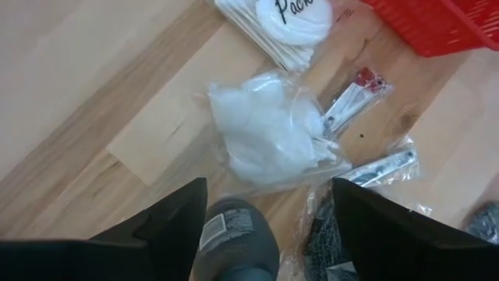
**Question:** fingertips to the puffy packet at (x=268, y=133), forward component along the tool axis only?
**Answer:** 6.0 centimetres

